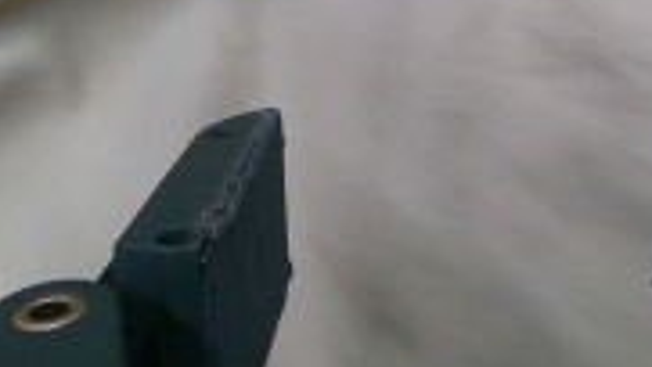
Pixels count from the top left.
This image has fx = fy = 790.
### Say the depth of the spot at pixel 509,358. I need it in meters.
approximately 0.132 m

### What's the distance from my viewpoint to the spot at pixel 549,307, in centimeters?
approximately 13.5 cm

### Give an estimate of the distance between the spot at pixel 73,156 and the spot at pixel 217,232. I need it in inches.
approximately 3.6 in

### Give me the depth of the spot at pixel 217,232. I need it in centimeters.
approximately 7.7 cm

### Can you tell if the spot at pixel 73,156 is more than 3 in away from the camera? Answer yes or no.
yes

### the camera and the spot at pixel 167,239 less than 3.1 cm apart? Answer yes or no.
no

